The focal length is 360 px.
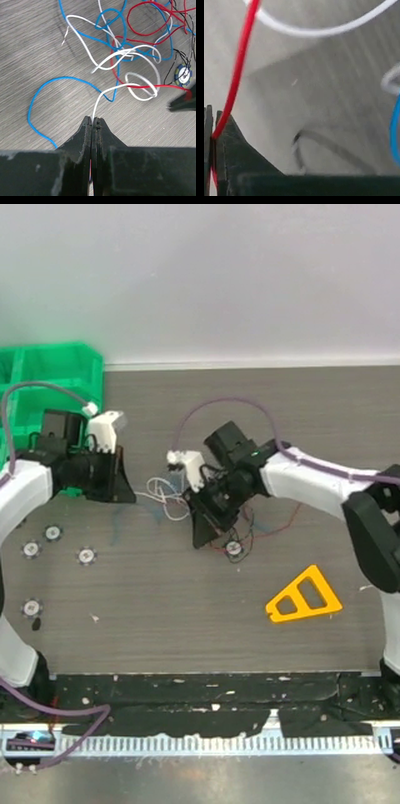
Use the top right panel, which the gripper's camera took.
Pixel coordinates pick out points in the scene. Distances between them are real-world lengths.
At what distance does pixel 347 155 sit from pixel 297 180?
13.6 centimetres

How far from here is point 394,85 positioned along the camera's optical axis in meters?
0.15

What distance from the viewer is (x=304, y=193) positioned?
35 mm

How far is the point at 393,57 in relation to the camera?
0.488ft

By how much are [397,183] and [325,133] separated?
13.1 cm

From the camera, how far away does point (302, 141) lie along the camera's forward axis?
17.3 cm

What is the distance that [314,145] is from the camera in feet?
0.56

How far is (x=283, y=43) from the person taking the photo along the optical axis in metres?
0.16

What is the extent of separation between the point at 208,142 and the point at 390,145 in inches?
3.39

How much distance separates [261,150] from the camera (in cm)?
18.1

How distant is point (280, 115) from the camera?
6.74 inches

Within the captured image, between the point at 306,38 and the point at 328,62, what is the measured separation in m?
0.01

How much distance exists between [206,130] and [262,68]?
5.8 cm

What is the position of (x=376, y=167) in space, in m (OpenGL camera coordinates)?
(0.031, -0.030, -0.167)

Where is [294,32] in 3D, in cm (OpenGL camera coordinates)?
(-0.4, 2.8, -15.5)

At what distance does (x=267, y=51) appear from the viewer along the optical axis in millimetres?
161

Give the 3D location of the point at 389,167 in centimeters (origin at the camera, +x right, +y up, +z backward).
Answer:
(3.6, -3.0, -16.6)
